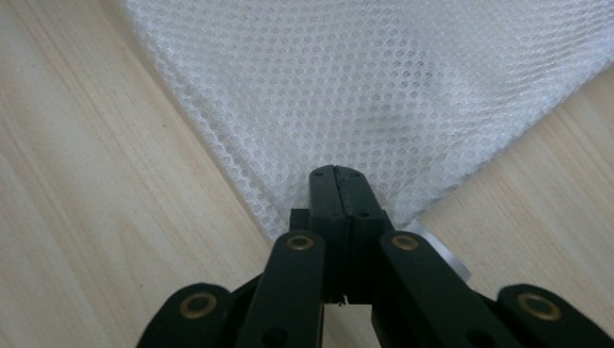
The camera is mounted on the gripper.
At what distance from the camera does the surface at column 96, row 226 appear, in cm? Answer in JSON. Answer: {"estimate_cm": 11.0}
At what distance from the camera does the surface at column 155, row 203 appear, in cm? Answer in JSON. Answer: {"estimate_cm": 11.2}
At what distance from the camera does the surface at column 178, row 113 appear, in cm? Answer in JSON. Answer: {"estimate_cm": 11.6}
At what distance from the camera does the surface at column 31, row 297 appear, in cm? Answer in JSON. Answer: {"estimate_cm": 10.7}
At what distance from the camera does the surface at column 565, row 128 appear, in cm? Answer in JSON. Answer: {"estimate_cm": 11.7}
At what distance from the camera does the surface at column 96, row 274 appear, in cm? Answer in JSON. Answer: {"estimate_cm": 10.8}
